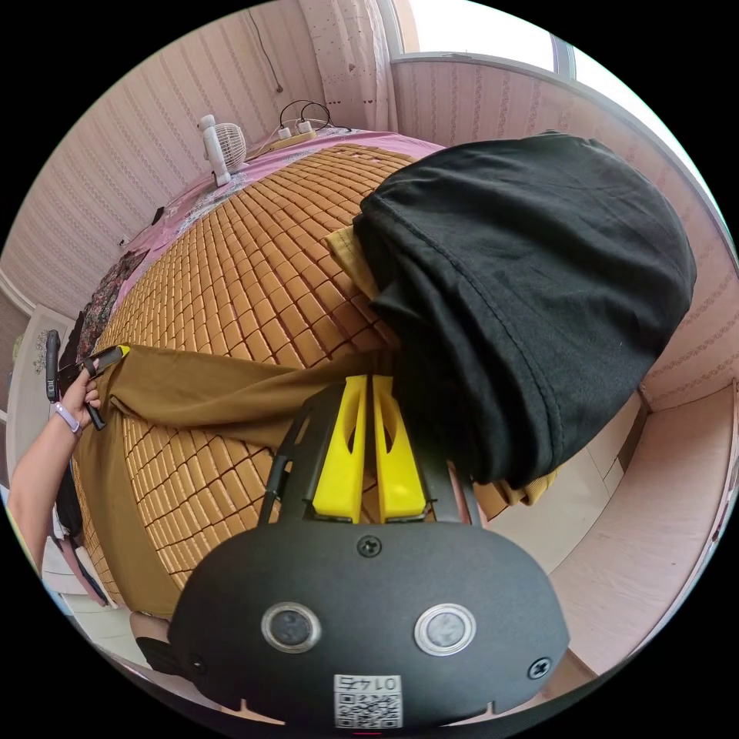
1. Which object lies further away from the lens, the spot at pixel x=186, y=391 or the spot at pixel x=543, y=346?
the spot at pixel x=186, y=391
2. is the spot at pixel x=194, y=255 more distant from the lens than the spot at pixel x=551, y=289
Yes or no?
yes
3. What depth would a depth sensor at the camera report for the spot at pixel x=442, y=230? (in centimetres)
about 11.1 centimetres
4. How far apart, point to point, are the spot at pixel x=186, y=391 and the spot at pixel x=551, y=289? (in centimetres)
about 36.5 centimetres
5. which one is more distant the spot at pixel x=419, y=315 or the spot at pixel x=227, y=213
the spot at pixel x=227, y=213
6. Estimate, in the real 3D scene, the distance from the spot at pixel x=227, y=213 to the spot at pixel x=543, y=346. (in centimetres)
about 68.3 centimetres
